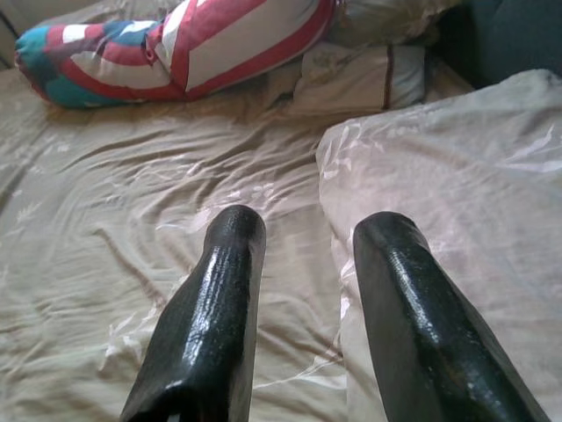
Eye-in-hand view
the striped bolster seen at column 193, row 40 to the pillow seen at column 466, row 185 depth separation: 32 cm
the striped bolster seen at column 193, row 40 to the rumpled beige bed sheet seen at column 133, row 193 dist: 36 cm
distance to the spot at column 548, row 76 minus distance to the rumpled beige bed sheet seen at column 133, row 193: -18 cm
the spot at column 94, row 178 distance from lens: 76 cm
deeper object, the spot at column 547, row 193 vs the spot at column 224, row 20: The spot at column 224, row 20
